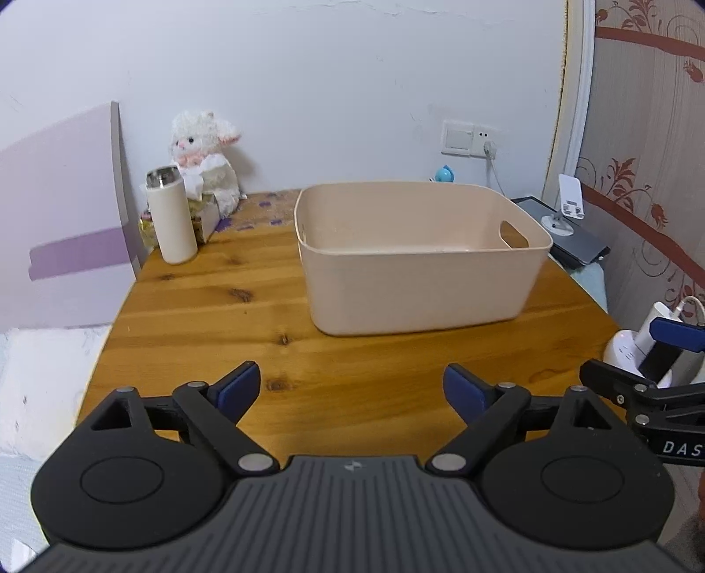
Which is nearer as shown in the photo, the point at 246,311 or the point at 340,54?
the point at 246,311

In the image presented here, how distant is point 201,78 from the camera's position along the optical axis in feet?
1.807

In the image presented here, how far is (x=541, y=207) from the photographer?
0.829m

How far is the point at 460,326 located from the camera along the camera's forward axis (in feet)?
1.241

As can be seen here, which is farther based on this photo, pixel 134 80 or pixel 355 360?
pixel 134 80

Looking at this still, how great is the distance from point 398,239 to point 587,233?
619mm

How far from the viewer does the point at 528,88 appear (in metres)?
0.696

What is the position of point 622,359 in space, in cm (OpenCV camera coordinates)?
(33.0, 8.9, 29.6)

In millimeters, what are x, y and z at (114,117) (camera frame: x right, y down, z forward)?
(-538, -381, 518)

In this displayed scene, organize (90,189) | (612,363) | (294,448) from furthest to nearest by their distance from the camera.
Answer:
(90,189)
(612,363)
(294,448)

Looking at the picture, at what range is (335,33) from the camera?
557 mm

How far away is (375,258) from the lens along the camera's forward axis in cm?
29.5

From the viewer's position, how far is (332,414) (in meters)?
0.290

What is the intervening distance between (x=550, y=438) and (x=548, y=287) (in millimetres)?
484

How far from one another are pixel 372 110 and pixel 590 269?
663mm

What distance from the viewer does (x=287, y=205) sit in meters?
0.683

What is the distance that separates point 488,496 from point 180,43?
816mm

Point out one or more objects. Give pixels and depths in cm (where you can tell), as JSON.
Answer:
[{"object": "white thermos bottle", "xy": [171, 216], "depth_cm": 44.2}, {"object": "tissue box", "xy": [205, 216], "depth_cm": 53.8}, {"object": "white plush lamb", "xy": [207, 154], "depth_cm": 57.0}, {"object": "beige plastic bin", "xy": [423, 287], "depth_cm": 32.4}, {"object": "purple-and-white board", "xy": [66, 212]}, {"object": "wooden table", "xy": [212, 309], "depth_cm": 40.4}]
